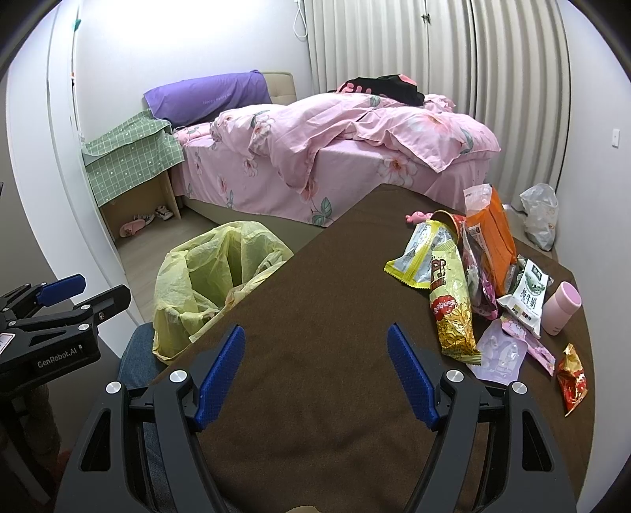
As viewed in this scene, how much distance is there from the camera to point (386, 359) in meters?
0.218

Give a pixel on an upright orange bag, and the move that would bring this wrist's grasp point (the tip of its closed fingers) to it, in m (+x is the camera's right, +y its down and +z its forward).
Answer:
[492, 236], offset (0.227, -0.074, 0.123)

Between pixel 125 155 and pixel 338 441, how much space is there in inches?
68.68

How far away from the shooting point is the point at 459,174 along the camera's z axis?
0.471 metres

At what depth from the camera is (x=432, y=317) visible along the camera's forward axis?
0.256 m

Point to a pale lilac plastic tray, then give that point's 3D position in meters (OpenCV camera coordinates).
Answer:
[501,350], at (0.216, 0.099, 0.210)

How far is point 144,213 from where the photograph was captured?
5.218ft

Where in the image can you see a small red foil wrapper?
[572,378]

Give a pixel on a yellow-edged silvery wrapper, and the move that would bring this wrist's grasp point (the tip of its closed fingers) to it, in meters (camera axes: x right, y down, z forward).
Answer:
(420, 252), offset (0.138, -0.054, 0.172)

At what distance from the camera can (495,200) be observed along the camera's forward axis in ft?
0.877

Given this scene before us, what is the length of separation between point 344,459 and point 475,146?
679 mm

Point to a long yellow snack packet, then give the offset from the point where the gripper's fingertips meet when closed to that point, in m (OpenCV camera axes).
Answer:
[451,308], offset (0.141, 0.008, 0.094)

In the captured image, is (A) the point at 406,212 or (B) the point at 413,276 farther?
(A) the point at 406,212

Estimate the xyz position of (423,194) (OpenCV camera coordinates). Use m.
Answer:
(0.241, -0.158, 0.490)

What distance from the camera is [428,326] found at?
247mm

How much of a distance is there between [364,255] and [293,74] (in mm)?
2769

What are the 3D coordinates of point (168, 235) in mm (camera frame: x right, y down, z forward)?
(-1001, -207, 1439)

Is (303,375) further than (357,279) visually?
No

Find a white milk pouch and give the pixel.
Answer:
[526,295]

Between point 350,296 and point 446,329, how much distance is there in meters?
0.116

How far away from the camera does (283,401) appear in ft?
0.614

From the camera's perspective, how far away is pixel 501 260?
0.863 ft

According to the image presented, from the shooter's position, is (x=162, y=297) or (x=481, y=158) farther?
(x=481, y=158)
